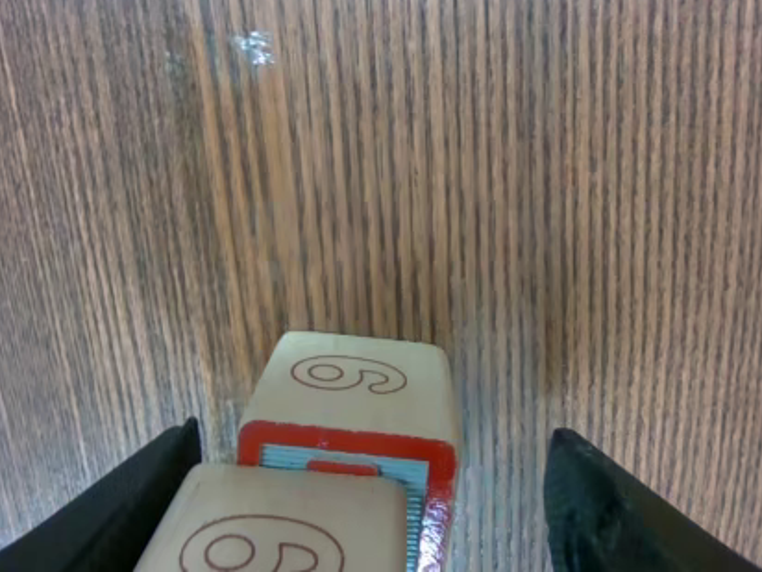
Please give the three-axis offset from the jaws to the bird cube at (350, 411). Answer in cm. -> 0.3 cm left, then 1.5 cm up, then 0.7 cm back.
